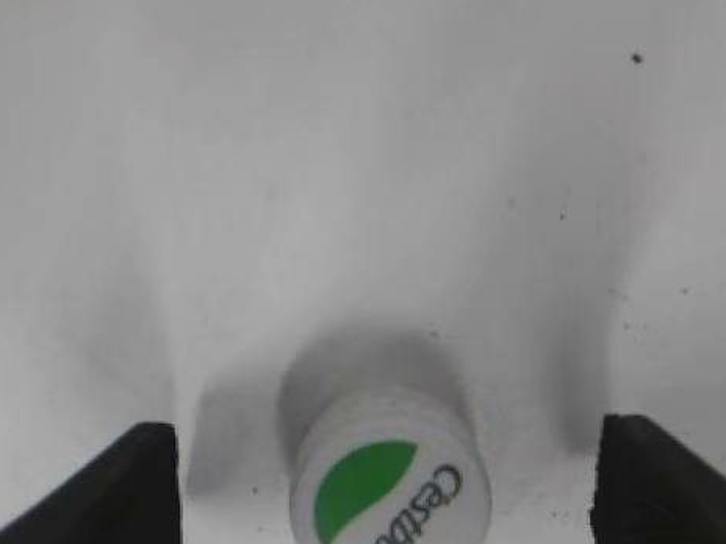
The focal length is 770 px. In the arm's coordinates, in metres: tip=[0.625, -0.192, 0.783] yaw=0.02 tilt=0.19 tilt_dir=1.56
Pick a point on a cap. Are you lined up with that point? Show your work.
Cap: at (387, 505)
Going straight down, the gripper lands at: (392, 477)
Gap right in the picture ≈ -0.001 m
Gap up in the picture ≈ -0.001 m
Picture right, in the arm's axes = (cos(yaw), sin(yaw)) = (cos(0.02), sin(0.02)) = (1.000, 0.020)
Picture up, in the arm's axes = (-sin(yaw), cos(yaw)) = (-0.020, 1.000)
Move = gap right · picture right + gap up · picture up = -0.001 · (1.000, 0.020) + (-0.001) · (-0.020, 1.000) = (-0.001, -0.001) m
Target = tip + move = (0.625, -0.192) + (-0.001, -0.001) = (0.624, -0.193) m
Distance to move = √((-0.001)² + (-0.001)²) = 0.001 m
Lined up (within 0.02 m)? 0.001 < 0.02, so yes
